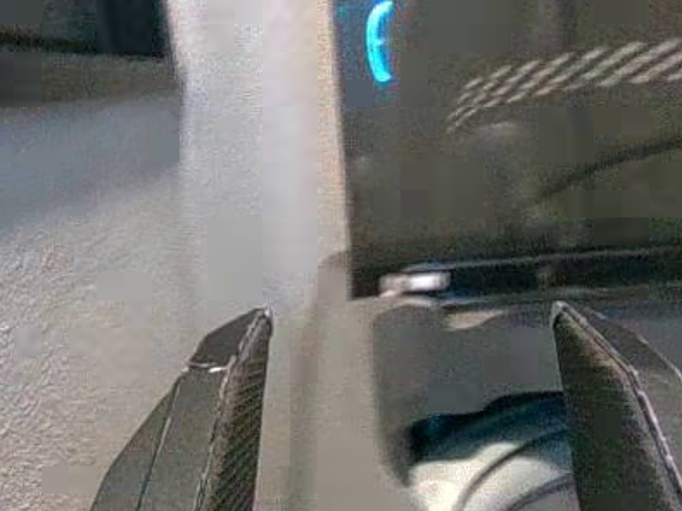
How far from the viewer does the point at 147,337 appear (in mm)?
557

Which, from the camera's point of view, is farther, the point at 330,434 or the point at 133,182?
the point at 133,182

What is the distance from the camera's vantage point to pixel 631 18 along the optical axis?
0.488m

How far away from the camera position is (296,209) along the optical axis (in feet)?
2.284

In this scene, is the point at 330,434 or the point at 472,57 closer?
the point at 330,434

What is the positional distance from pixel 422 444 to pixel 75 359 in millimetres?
255

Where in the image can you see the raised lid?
[594, 73]

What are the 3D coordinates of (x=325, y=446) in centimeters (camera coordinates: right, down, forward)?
(-0.7, 8.9, 32.9)

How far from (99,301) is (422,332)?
218 mm

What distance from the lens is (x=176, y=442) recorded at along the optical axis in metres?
0.078

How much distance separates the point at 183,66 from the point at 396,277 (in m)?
0.301

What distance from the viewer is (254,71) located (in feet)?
2.159

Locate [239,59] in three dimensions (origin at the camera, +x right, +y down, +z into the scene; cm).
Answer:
(-9.4, -18.1, 65.4)

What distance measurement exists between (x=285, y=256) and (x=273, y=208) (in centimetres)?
5.0

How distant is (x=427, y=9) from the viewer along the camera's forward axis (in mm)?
483

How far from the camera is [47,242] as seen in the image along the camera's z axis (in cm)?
39.8

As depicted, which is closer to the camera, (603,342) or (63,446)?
(603,342)

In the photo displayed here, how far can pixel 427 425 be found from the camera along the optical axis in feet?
1.695
